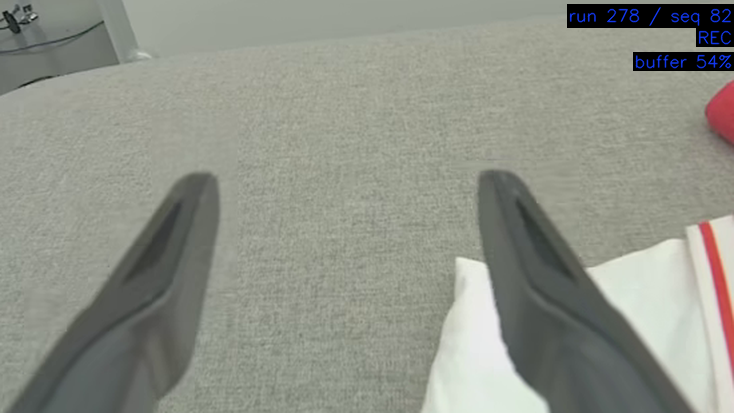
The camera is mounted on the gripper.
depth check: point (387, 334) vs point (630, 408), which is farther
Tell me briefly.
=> Point (387, 334) is further away.
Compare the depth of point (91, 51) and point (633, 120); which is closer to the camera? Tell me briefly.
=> Should be point (633, 120).
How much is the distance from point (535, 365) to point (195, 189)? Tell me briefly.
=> approx 5.4cm
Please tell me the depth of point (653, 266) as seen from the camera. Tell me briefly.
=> Close to 22.9cm.
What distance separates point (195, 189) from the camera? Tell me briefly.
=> Roughly 9.8cm from the viewpoint.
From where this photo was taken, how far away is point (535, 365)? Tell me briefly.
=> Its depth is about 8.6cm.
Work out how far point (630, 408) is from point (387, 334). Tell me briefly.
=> That's roughly 16.3cm.
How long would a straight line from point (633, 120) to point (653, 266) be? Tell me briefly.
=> roughly 10.0cm
